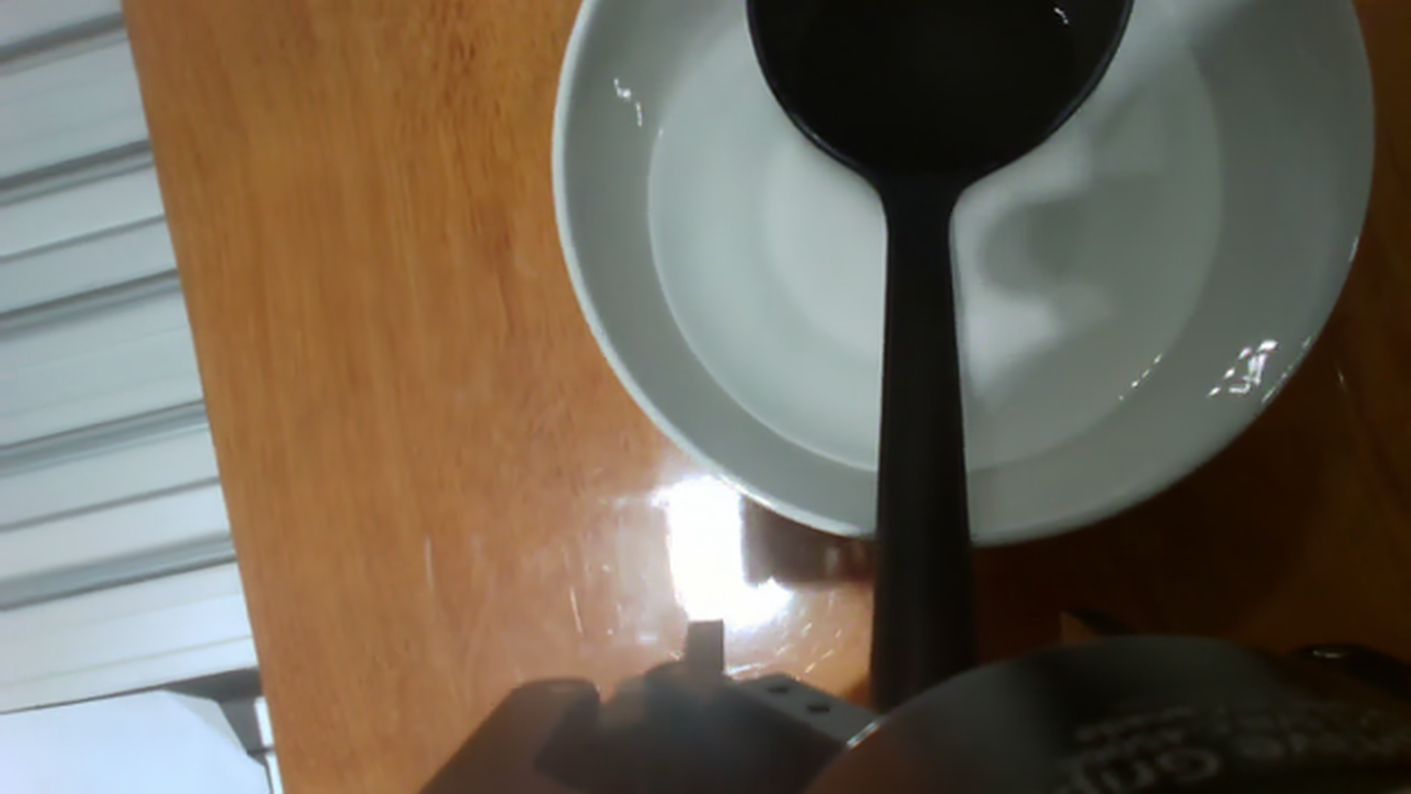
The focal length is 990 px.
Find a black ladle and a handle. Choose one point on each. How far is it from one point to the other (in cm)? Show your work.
Black ladle: pixel (929, 87), depth ~ 26.9 cm
Handle: pixel (922, 614), depth ~ 19.7 cm
Gap across the image ~ 12.7 cm
Depth gap = 26.9 - 19.7 = 7.2 cm
Straight-line distance = sqrt(gap across the image**2 + depth gap**2) = sqrt(12.7**2 + 7.2**2) = 14.6 cm
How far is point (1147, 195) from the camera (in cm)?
27.3
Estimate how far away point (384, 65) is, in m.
0.325
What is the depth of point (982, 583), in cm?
29.7
